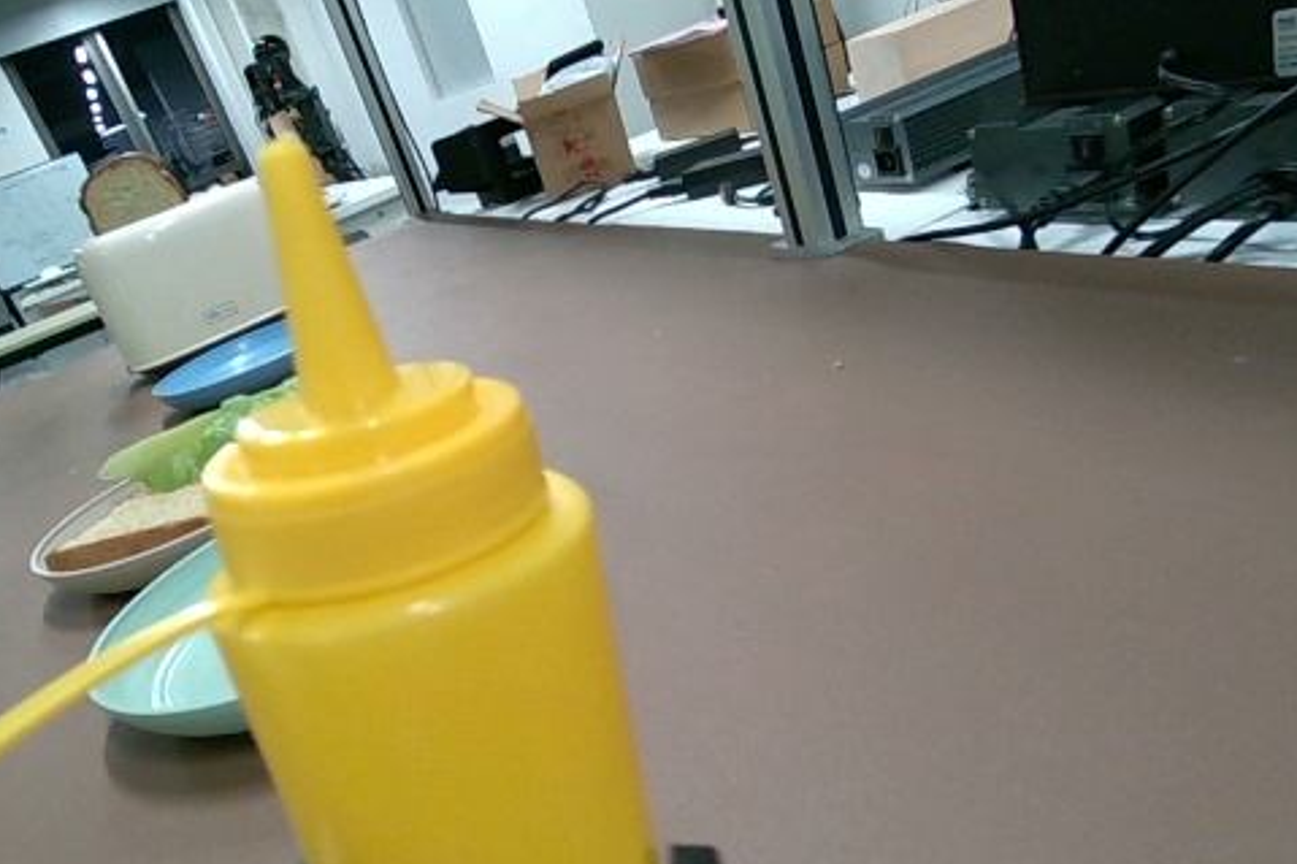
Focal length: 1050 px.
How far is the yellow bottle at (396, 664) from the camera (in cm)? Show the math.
Physical size ~ 3.9 cm
Edges: (241, 694), (610, 623)
Apparent size = sqrt((610 - 241)**2 + (694 - 623)**2) = 376 px
Distance = focal length * physical size / apparent size = 1050 * 3.9 / 376 = 10.9 cm
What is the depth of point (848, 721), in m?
0.28
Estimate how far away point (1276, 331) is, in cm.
39.3
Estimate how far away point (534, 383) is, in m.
0.66
